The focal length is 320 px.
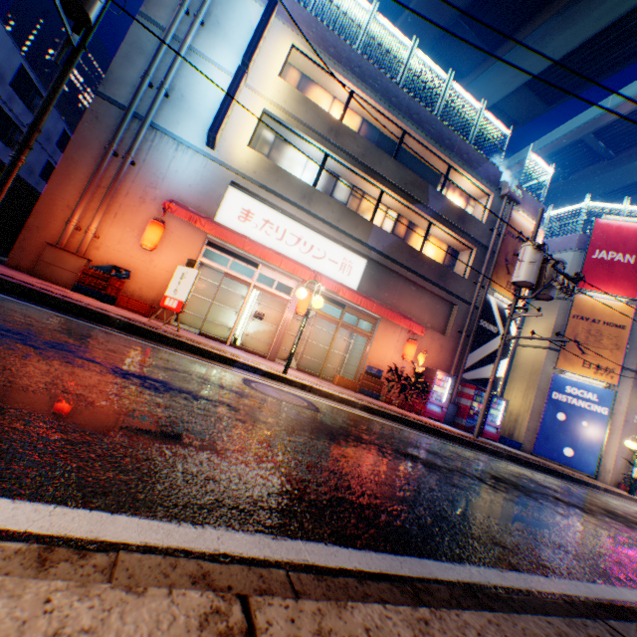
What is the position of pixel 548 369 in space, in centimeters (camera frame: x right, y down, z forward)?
(1246, 277, 1722)

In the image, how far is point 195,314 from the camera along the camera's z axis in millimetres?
11953

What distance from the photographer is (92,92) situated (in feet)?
207

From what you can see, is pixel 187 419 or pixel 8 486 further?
pixel 187 419

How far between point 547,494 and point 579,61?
29730 mm

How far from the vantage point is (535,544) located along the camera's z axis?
2479mm

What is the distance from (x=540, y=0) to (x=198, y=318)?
90.3 ft

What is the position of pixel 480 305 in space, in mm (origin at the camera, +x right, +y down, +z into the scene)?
(7716, -641, 15195)

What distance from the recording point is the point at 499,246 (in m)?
15.6

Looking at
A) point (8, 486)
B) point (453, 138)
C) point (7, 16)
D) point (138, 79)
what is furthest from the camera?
point (7, 16)

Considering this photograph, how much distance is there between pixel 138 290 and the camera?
10.0 m

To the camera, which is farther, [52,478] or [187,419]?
[187,419]

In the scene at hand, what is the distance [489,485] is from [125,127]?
12.6 meters

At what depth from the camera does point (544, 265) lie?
502 inches

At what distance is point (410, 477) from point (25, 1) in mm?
95959

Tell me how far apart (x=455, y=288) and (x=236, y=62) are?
12575mm

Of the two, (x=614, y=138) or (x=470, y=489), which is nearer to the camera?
(x=470, y=489)

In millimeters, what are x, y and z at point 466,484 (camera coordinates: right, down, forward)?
(1768, 1983, 3811)

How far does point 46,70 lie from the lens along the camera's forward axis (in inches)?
2335

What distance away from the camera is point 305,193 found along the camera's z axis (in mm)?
12109

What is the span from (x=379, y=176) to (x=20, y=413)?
1404 centimetres

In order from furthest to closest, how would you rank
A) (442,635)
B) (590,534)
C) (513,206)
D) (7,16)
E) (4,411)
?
(7,16) → (513,206) → (590,534) → (4,411) → (442,635)

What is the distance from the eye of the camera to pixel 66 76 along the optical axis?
729cm
